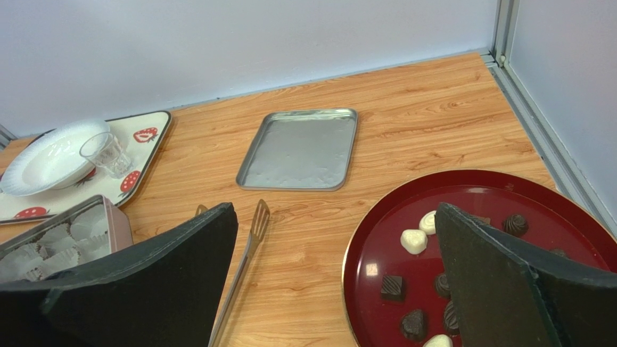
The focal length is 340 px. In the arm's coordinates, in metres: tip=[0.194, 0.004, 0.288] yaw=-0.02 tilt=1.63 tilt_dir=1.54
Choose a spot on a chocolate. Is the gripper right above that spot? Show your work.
Chocolate: pixel (412, 324)
Spot straight below the gripper: below the picture
Offset right in the picture ≈ 0.030 m
Offset up in the picture ≈ 0.040 m
Picture right, in the arm's axes = (cos(yaw), sin(yaw)) = (cos(-0.02), sin(-0.02)) = (1.000, -0.020)
Picture up, in the arm's axes = (-sin(yaw), cos(yaw)) = (0.020, 1.000)
Move = offset right × picture right + offset up × picture up = 0.030 × (1.000, -0.020) + 0.040 × (0.020, 1.000) = (0.031, 0.039) m
Target = tip + move = (0.194, 0.004) + (0.031, 0.039) = (0.225, 0.043) m
Distance to move = √(0.031² + 0.039²) = 0.050 m
Lined up (within 0.02 m)? 0.050 ≥ 0.02, so no
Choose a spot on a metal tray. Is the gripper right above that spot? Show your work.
Metal tray: pixel (296, 160)
Spot straight below the gripper: below the picture
Offset right in the picture ≈ -0.124 m
Offset up in the picture ≈ 0.323 m
Picture right, in the arm's axes = (cos(yaw), sin(yaw)) = (cos(-0.02), sin(-0.02)) = (1.000, -0.020)
Picture up, in the arm's axes = (-sin(yaw), cos(yaw)) = (0.020, 1.000)
Move = offset right × picture right + offset up × picture up = -0.124 × (1.000, -0.020) + 0.323 × (0.020, 1.000) = (-0.118, 0.325) m
Target = tip + move = (0.194, 0.004) + (-0.118, 0.325) = (0.076, 0.329) m
Distance to move = √((-0.118)² + 0.325²) = 0.346 m
Lined up (within 0.02 m)? 0.346 ≥ 0.02, so no
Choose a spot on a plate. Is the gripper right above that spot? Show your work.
Plate: pixel (495, 195)
Spot straight below the gripper: below the picture
Offset right in the picture ≈ 0.163 m
Offset up in the picture ≈ 0.202 m
Picture right, in the arm's axes = (cos(yaw), sin(yaw)) = (cos(-0.02), sin(-0.02)) = (1.000, -0.020)
Picture up, in the arm's axes = (-sin(yaw), cos(yaw)) = (0.020, 1.000)
Move = offset right × picture right + offset up × picture up = 0.163 × (1.000, -0.020) + 0.202 × (0.020, 1.000) = (0.167, 0.199) m
Target = tip + move = (0.194, 0.004) + (0.167, 0.199) = (0.361, 0.203) m
Distance to move = √(0.167² + 0.199²) = 0.260 m
Lined up (within 0.02 m)? 0.260 ≥ 0.02, so no
